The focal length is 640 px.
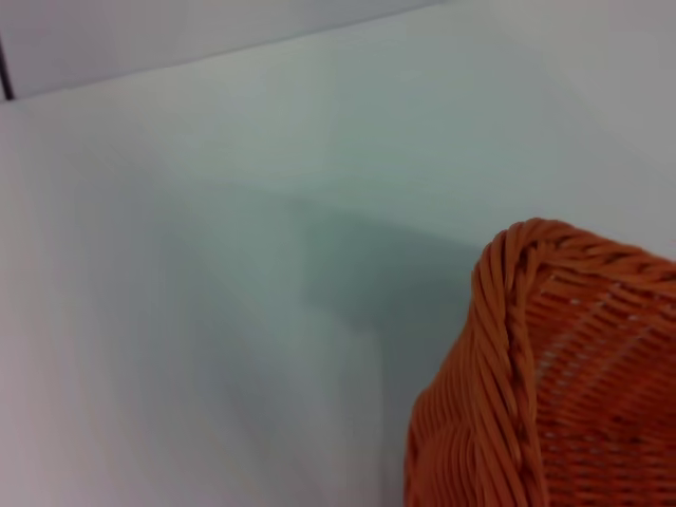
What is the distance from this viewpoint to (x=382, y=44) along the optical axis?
0.403m

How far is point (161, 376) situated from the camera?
28.5 centimetres

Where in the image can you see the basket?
(527,369)

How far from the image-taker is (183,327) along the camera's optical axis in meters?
0.297

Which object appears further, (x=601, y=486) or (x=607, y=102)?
(x=607, y=102)

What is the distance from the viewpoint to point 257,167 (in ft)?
1.127

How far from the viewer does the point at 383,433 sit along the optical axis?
294mm

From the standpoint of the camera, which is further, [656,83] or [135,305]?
[656,83]

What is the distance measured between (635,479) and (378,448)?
0.375 ft

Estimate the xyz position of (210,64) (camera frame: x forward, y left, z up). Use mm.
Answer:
(366, 68, 108)

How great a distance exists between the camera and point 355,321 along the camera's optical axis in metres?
0.316

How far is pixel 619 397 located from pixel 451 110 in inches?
7.55

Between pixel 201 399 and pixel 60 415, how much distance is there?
5.7 centimetres

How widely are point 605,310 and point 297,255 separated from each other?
0.475 ft

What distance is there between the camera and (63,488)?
0.257 m

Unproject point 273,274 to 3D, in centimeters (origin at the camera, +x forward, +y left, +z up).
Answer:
(31.8, 2.9, -0.9)

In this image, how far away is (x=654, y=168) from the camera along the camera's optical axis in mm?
414
